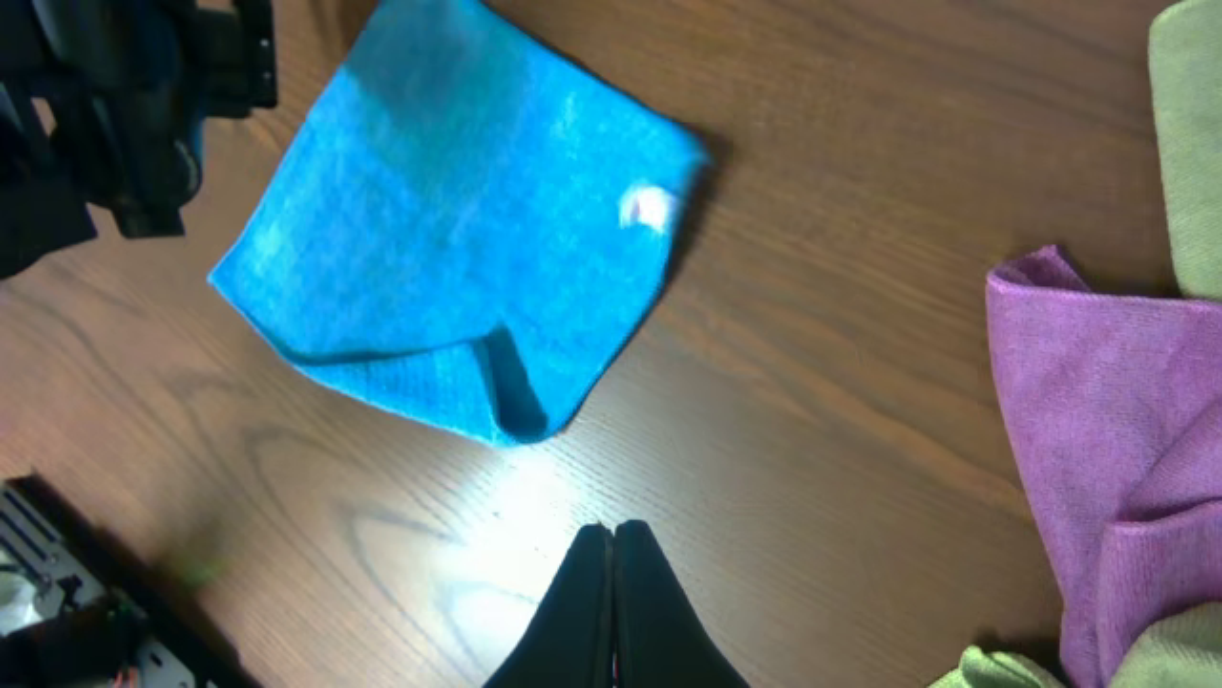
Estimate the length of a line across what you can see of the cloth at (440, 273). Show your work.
Actual span ~ 26.5 cm
Edges: (363, 398), (570, 64)
Span in the image = sqrt((570 - 363)**2 + (398 - 64)**2) = 393 px
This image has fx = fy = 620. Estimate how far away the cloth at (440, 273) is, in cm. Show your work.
Distance = focal length * actual span / span in the image = 620 * 26.5 / 393 = 41.8 cm
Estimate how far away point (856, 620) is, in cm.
33.2
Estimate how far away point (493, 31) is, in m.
0.419
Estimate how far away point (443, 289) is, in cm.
42.8
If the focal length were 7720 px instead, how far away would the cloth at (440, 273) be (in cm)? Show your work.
Distance = focal length * actual span / span in the image = 7720 * 26.5 / 393 = 520.6 cm
